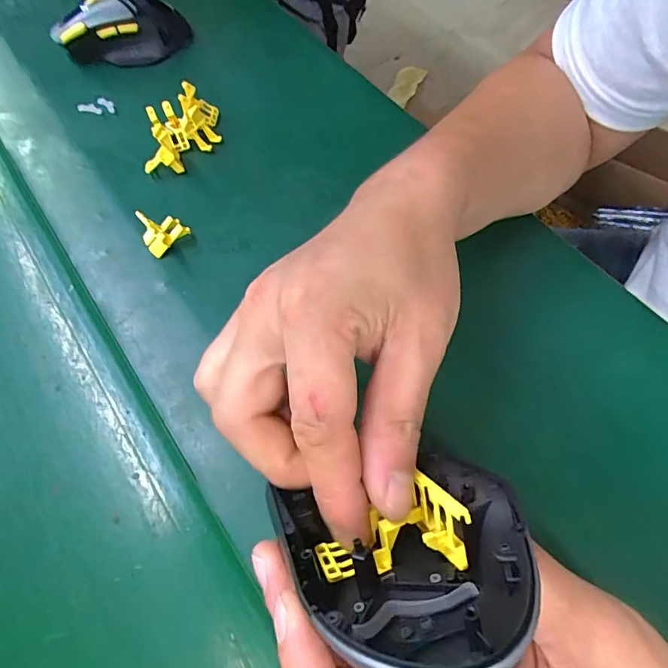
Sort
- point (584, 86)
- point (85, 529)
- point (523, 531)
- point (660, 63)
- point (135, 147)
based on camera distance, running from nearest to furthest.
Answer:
1. point (523, 531)
2. point (660, 63)
3. point (584, 86)
4. point (135, 147)
5. point (85, 529)

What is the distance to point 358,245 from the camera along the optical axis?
174mm

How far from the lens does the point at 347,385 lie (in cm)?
15.9

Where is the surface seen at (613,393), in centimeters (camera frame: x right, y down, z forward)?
(18.5, 3.9, 29.8)

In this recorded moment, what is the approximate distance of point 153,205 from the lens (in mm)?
337

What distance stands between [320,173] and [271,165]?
41mm

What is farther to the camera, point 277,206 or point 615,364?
point 277,206

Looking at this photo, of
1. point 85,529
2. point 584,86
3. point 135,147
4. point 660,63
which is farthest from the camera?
point 85,529

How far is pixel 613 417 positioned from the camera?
29.2 centimetres

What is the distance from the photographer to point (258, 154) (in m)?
0.370

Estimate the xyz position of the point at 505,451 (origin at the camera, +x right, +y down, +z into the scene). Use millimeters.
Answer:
(104, 72, 274)

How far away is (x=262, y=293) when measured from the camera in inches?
7.04

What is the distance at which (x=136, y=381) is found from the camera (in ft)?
0.924

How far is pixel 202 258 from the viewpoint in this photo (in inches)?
12.50

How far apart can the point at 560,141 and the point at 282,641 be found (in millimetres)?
317

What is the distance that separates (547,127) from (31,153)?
38.4cm

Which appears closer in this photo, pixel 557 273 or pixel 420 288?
pixel 420 288

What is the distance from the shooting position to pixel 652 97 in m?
0.276

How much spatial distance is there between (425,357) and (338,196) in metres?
0.207

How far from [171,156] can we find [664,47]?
0.324 meters

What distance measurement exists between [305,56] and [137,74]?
6.01 inches

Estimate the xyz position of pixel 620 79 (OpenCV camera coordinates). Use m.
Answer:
(0.177, -0.158, 0.279)

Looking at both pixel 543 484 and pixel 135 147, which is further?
pixel 135 147
